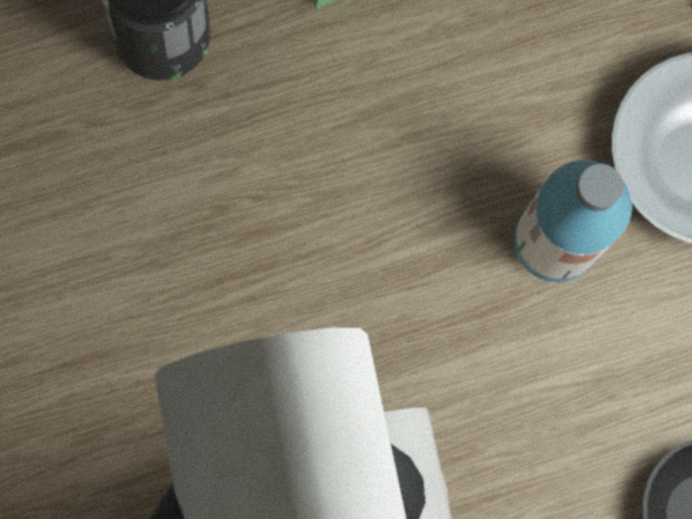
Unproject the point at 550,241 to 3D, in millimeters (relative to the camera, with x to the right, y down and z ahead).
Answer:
(146, -13, 1148)

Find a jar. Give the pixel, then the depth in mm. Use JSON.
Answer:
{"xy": [156, 3], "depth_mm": 1136}

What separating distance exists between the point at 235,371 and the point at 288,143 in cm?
63.5

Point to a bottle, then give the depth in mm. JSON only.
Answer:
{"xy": [572, 220], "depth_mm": 1115}

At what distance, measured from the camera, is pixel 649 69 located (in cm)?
128.9

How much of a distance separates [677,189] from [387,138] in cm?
23.1

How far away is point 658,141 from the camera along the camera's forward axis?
1273 millimetres

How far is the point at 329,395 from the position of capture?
64.6cm

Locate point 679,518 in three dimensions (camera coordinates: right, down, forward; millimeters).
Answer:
(250, 194, 1213)

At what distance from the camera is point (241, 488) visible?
635 mm

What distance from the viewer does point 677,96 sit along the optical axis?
1271 millimetres

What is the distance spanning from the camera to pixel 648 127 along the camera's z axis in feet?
4.164

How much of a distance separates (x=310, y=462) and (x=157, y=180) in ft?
2.118

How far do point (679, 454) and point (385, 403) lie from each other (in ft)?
0.724

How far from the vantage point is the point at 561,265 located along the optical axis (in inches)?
46.83

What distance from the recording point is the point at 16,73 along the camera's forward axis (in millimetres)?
1261
